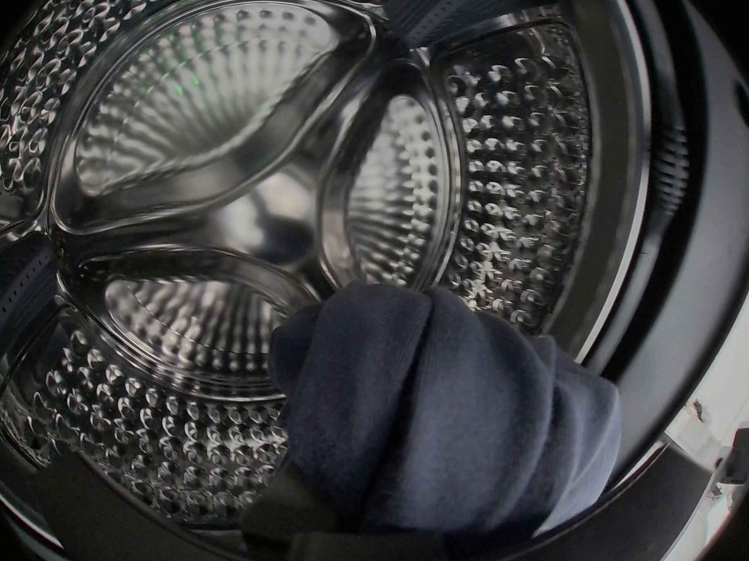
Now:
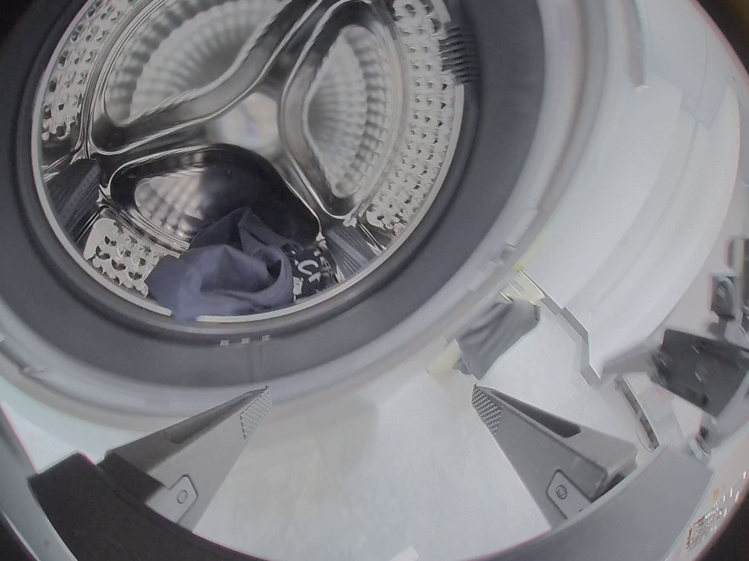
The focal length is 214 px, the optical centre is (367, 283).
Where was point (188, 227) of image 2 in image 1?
[173, 350]
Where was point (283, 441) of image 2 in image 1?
out of view
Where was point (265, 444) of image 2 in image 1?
out of view
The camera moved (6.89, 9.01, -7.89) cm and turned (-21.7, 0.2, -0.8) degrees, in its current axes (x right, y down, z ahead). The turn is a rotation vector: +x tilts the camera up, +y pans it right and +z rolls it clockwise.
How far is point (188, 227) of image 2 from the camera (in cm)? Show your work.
In image 1: (173, 350)
Lens distortion: too large to triangulate
Estimated depth ≈ 28.0 cm
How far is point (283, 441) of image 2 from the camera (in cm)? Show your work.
In image 1: out of view, so can't triangulate
Estimated depth ≈ 35.0 cm
